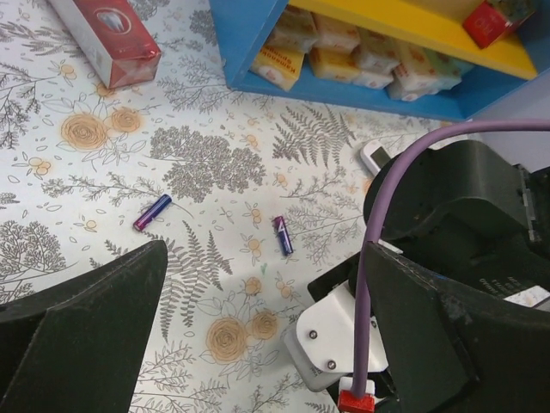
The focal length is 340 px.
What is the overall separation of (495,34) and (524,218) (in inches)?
16.27

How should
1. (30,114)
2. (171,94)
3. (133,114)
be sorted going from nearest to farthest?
(30,114) < (133,114) < (171,94)

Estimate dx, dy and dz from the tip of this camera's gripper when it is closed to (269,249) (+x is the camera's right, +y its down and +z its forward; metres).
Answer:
(0.003, 0.025, 0.216)

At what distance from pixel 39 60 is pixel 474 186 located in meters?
0.381

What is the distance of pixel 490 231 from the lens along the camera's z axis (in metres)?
0.170

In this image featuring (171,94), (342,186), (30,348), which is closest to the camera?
(30,348)

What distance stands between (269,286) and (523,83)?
56.8cm

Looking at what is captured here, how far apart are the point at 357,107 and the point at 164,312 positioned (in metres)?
0.411

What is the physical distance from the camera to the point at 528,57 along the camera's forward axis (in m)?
0.561

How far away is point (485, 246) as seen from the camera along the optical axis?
0.179 m

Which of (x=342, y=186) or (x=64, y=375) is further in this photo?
(x=342, y=186)

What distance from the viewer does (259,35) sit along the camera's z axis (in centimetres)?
34.7

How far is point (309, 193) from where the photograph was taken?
1.378 feet

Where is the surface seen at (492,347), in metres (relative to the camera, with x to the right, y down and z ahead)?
(0.044, 0.027, 0.065)

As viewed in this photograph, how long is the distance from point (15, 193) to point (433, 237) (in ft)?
1.019

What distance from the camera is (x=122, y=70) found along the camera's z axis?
0.325 meters

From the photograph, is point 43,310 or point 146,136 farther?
point 146,136

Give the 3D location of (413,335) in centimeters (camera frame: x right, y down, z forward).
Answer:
(4.3, 3.7, 10.0)

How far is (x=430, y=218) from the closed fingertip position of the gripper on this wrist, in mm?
83

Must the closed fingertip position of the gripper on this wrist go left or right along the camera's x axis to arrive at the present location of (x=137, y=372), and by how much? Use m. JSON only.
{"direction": "left", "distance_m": 0.046}

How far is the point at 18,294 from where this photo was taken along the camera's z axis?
0.824ft

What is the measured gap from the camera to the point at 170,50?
15.71 inches

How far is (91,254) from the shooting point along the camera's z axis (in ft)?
0.931

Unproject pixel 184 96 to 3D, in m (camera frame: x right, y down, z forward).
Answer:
(-0.096, -0.129, 0.385)

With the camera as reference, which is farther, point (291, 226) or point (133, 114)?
point (291, 226)

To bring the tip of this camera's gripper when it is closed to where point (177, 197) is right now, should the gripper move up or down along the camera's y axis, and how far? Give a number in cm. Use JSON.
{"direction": "up", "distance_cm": 3.0}

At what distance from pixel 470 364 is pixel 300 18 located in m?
0.440
